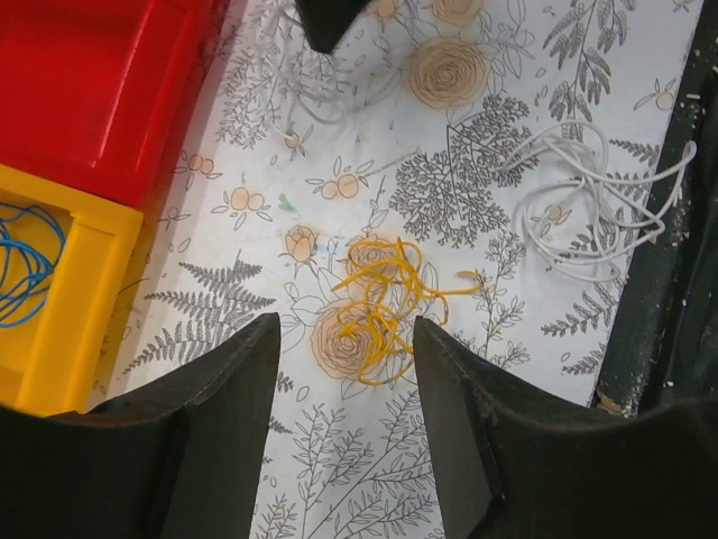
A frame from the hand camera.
Looking through the camera, pixel (427,511) is about 20.4 centimetres away.
The depth of pixel (514,499) is 6.3 centimetres.
By my estimate, pixel (572,373) is 19.9 centimetres from the camera.
The range from the camera to pixel (480,197) is 21.7 centimetres.
The segment joining pixel (94,476) and pixel (373,126) has a length of 21.4 centimetres.
Pixel (332,171) has a depth from the camera of 23.4 centimetres.
Compared with pixel (94,476), pixel (373,126) is farther from the lens by 18.4 centimetres.
Pixel (480,197) lies at a distance from pixel (427,511) of about 15.2 centimetres.
